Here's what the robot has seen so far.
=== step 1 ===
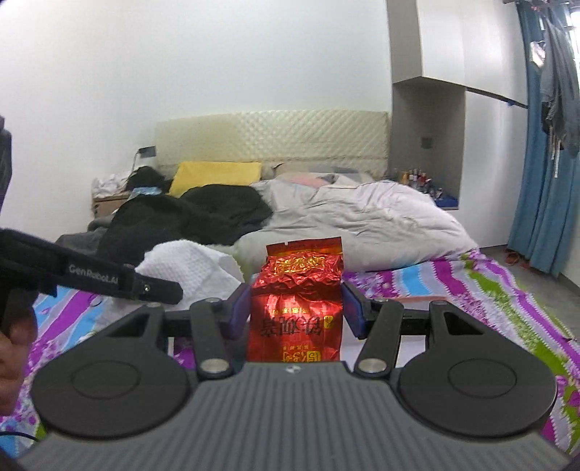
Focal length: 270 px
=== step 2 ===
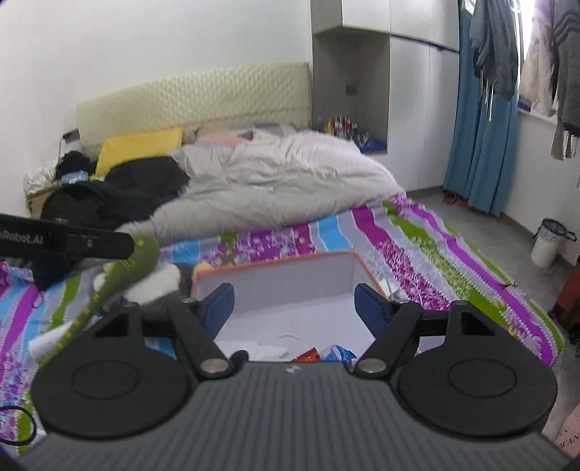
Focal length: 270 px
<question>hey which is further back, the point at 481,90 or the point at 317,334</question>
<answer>The point at 481,90.</answer>
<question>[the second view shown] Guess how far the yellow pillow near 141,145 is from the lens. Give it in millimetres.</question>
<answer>~1547 millimetres.</answer>
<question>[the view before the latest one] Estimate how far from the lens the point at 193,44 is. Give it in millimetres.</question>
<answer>~1683 millimetres.</answer>
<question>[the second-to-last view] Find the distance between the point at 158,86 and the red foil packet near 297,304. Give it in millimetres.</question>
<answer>~2288 millimetres.</answer>
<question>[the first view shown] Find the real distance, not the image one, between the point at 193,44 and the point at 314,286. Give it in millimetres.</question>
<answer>~2273 millimetres.</answer>
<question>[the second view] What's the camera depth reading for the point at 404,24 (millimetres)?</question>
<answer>~1332 millimetres.</answer>
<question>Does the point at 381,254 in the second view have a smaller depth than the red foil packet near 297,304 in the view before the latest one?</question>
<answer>No.</answer>
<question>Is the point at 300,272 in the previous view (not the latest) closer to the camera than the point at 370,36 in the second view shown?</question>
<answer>Yes.</answer>
